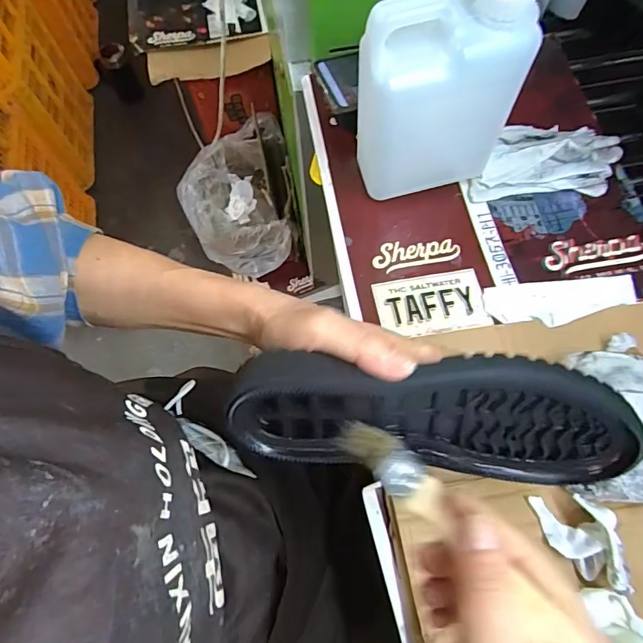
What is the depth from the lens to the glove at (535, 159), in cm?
48.4
